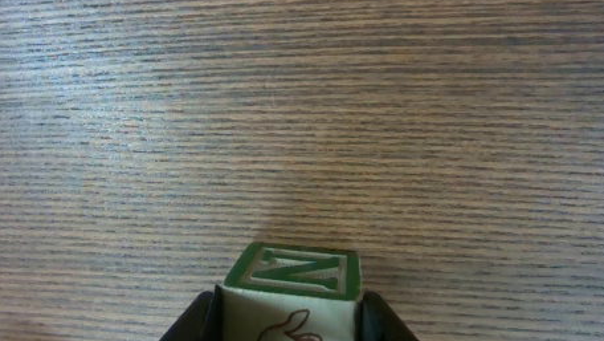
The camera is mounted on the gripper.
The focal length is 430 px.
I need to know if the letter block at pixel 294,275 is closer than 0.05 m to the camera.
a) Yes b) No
b)
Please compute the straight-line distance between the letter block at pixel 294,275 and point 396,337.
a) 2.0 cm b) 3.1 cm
b)
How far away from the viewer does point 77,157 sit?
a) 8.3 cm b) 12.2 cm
b)
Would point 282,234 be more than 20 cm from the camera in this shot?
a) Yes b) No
b)
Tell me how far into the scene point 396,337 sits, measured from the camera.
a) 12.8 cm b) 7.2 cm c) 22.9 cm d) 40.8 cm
b)
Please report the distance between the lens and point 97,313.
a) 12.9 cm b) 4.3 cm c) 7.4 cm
a)
